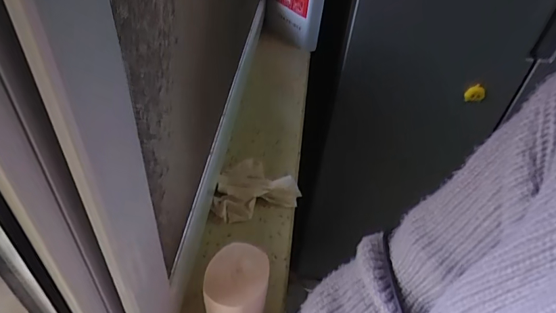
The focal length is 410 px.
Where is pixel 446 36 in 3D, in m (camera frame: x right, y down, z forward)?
(0.516, -0.366, 1.265)

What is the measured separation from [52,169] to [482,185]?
27.7cm

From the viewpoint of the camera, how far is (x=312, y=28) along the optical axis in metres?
1.015

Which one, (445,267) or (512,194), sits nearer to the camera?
(512,194)

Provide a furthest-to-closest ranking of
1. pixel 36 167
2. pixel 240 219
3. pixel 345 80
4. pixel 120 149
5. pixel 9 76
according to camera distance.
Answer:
pixel 345 80 > pixel 240 219 > pixel 120 149 > pixel 36 167 > pixel 9 76

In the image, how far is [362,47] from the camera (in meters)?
1.055

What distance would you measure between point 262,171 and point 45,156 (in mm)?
468

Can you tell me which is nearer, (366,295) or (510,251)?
(510,251)

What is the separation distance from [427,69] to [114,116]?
1.239 meters

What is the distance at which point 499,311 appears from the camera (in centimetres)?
25.0

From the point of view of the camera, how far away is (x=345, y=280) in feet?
1.242

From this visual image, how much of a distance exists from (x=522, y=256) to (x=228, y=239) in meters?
0.398

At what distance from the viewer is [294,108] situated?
843mm

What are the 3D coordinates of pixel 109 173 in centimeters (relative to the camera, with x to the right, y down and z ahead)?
(-11.4, 1.1, 28.0)

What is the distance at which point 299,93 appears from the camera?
833 mm

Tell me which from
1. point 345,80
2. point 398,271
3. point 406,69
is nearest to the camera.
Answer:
point 398,271

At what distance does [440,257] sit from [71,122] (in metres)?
0.273

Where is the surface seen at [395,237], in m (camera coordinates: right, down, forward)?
(0.103, 0.071, 0.363)

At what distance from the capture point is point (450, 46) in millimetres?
1307

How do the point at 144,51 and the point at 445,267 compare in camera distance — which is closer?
the point at 144,51

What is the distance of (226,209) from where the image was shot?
1.933 ft

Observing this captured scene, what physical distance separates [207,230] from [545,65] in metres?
0.787

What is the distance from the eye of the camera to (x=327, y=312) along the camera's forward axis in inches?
14.18
